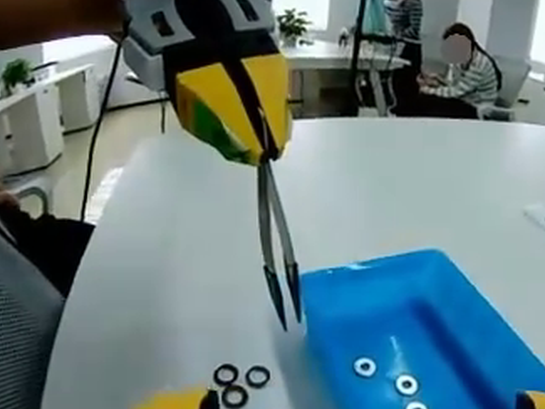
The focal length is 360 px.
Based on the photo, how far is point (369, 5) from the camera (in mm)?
1681

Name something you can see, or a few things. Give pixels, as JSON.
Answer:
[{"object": "tweezers", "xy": [270, 248]}]

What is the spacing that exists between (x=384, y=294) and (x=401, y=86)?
2297 millimetres

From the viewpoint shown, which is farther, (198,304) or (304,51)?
(304,51)

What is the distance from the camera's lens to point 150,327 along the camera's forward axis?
0.279 m

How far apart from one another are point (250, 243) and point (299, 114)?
9.477 feet

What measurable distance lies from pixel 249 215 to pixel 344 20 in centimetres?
423.1

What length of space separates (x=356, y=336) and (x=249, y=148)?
186 mm

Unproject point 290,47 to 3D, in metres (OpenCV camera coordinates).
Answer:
(0.090, -1.328, 2.823)

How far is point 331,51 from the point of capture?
2384 mm

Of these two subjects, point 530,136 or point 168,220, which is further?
point 530,136

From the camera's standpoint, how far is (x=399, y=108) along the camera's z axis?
2.270 metres

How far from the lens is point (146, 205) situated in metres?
0.467

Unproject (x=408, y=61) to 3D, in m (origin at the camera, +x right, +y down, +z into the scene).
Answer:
(0.829, -0.962, 2.070)

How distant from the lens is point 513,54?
3283 millimetres

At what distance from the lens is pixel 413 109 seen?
7.124ft

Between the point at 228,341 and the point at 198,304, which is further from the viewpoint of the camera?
the point at 198,304

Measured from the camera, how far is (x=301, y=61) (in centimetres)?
208.6
